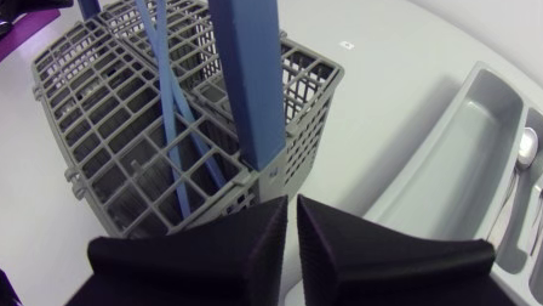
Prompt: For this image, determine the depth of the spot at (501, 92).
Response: 257 millimetres

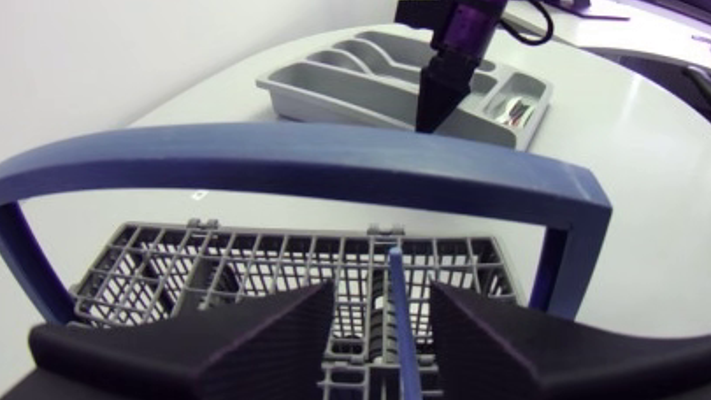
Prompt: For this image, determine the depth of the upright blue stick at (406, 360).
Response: 120 millimetres

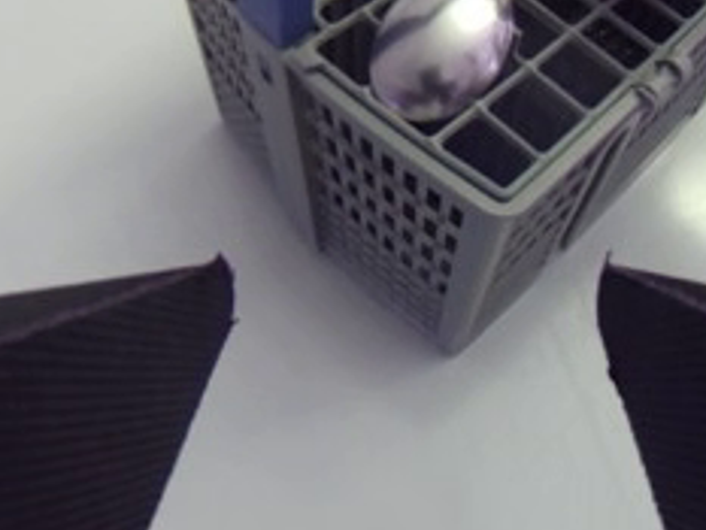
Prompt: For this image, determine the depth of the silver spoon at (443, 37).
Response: 143 millimetres

